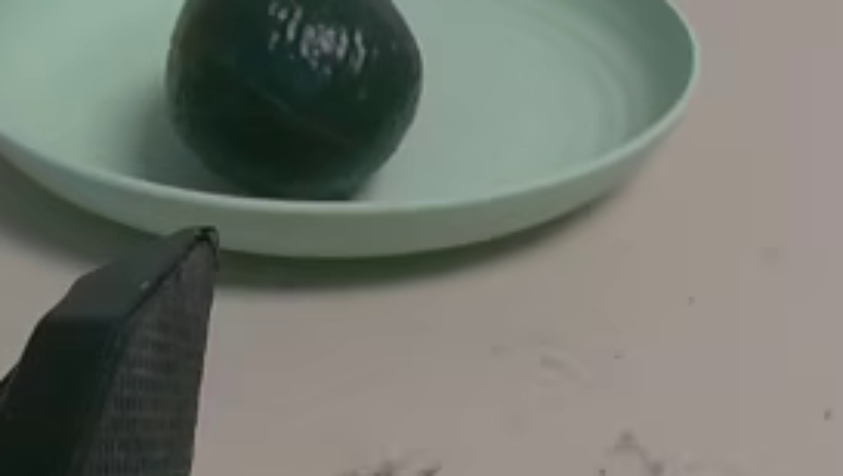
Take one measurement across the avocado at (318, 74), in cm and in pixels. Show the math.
Actual span ≈ 5.4 cm
Edges: (165, 74), (421, 74)
Span in the image = 421 - 165 = 256 px
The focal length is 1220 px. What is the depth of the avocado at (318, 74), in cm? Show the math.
Distance from the camera = focal length · actual span / span in the image = 1220 · 5.4 / 256 = 25.7 cm
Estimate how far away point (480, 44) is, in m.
0.339
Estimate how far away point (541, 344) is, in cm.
24.3
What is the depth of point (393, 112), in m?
0.259
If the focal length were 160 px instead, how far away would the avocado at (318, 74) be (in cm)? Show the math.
Distance from the camera = focal length · actual span / span in the image = 160 · 5.4 / 256 = 3.4 cm
